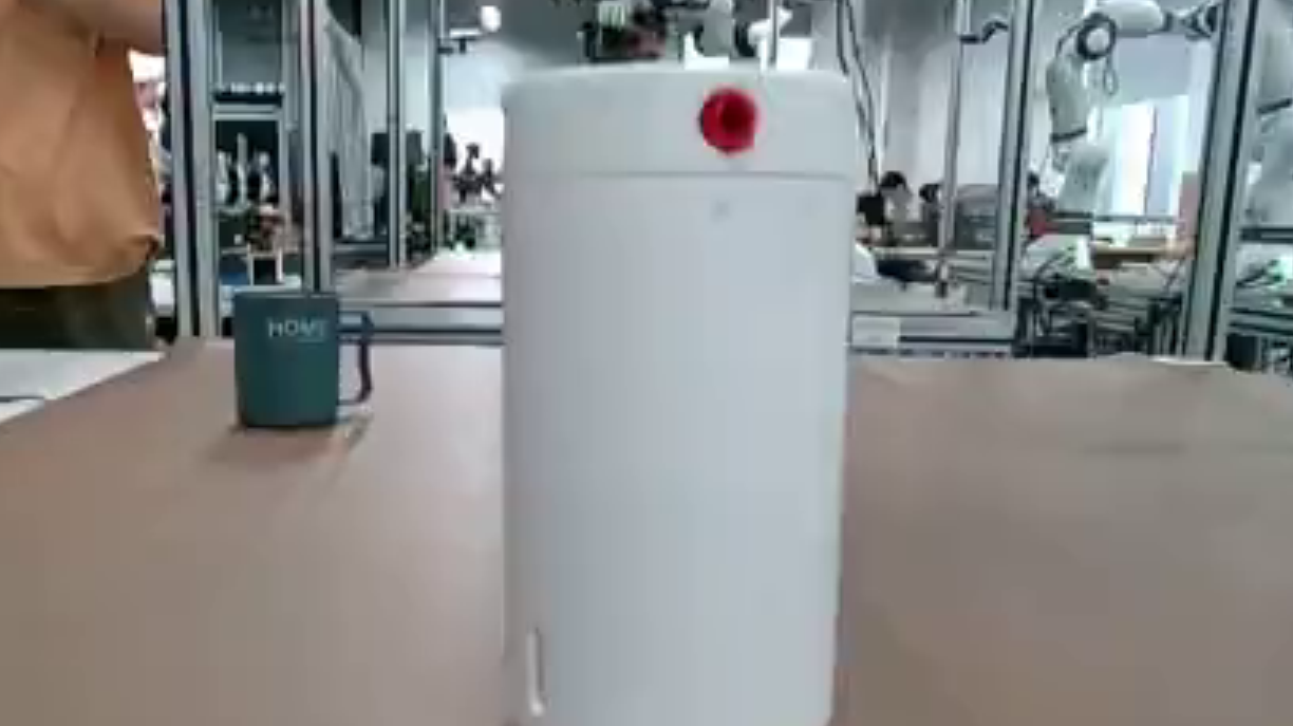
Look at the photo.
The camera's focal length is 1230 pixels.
If the bottle seen at (682,201) were set centered on the white lid, would some of the white lid still show around it when seen from above?
A: yes
B: no
-> B
If you guide a person facing the camera toward the orange shirt seen at (14,179) by clock directions, with 12 straight ahead, is it closer to 9 o'clock or 3 o'clock?
A: 3 o'clock
B: 9 o'clock
-> A
Would the gripper need to open wider for the white lid than for the bottle seen at (682,201)?
A: yes
B: no
-> B
